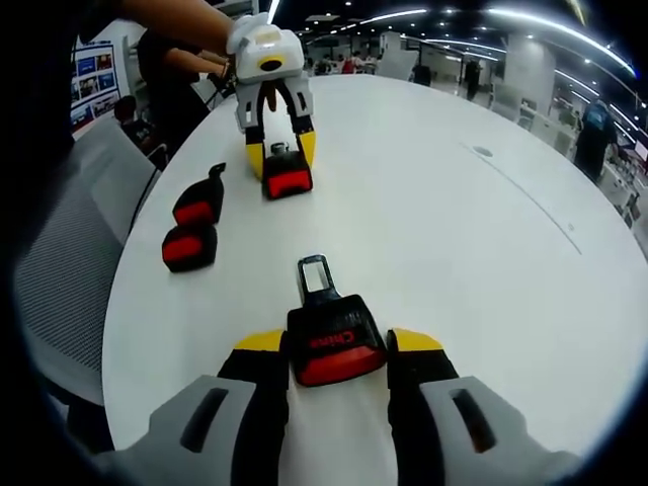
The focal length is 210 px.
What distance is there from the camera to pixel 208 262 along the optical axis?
171mm

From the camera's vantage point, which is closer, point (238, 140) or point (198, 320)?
point (198, 320)

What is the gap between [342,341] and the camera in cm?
10.4

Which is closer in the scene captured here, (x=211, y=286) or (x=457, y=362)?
(x=457, y=362)

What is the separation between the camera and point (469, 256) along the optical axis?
16.8cm

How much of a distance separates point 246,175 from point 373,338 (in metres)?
0.27

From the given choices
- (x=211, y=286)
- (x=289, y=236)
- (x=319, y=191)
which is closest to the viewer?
(x=211, y=286)

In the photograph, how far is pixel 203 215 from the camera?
0.19m

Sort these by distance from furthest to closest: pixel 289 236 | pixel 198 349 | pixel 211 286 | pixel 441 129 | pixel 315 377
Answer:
pixel 441 129 → pixel 289 236 → pixel 211 286 → pixel 198 349 → pixel 315 377

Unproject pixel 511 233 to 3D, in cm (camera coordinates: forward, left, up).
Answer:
(18.3, -21.0, 0.8)

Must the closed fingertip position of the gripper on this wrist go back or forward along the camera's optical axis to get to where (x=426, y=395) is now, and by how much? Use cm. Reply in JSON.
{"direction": "back", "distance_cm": 7.5}

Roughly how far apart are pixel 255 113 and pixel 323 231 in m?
0.17

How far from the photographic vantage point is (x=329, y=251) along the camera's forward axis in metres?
0.18

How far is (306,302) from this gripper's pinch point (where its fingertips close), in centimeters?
3.1

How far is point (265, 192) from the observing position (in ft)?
0.82

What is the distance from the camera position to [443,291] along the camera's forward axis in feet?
0.49

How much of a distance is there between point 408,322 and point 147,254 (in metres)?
0.29

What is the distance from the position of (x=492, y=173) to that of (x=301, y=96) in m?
0.32

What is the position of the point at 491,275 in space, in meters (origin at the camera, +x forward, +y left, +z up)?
(0.152, -0.145, -0.033)

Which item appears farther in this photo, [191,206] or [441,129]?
[441,129]

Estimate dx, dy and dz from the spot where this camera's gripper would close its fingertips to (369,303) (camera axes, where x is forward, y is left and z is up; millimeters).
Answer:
(23, -24, 16)

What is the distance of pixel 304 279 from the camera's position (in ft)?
0.52

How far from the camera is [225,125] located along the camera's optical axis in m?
0.52

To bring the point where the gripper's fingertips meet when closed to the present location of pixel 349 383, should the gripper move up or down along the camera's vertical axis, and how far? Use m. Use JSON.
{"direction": "down", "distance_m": 0.027}

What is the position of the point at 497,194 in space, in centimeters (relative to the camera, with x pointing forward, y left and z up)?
(23.1, -23.6, 6.4)

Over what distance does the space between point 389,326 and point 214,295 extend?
0.461 ft
